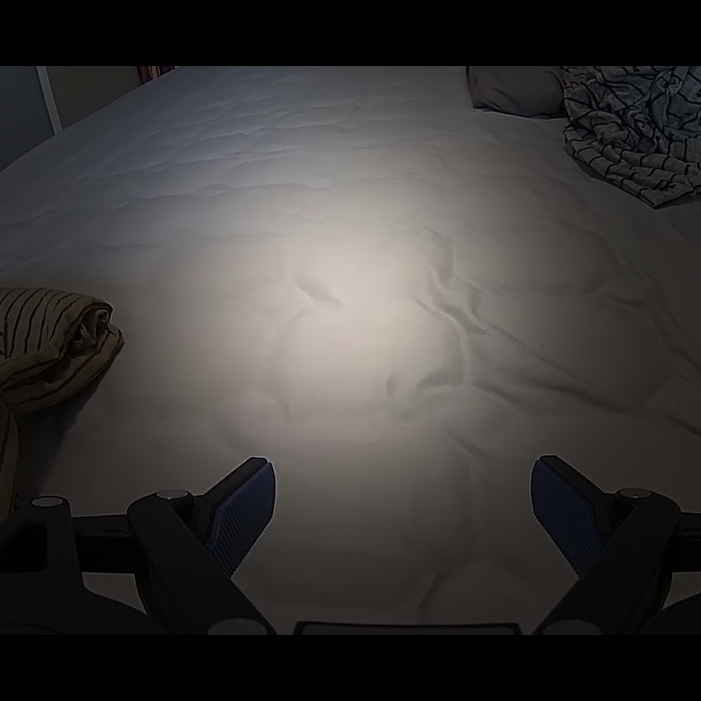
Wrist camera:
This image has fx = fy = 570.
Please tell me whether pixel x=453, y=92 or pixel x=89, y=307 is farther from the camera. Pixel x=453, y=92.
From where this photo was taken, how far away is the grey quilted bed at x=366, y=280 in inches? Around 16.7 inches.
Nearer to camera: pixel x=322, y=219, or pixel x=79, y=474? Pixel x=79, y=474.
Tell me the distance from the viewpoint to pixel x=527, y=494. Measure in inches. Around 10.3 inches.
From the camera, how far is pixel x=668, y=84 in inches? Around 20.0 inches.
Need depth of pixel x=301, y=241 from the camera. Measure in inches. Around 19.3 inches.
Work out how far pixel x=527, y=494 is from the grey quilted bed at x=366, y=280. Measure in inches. Around 8.5 inches.
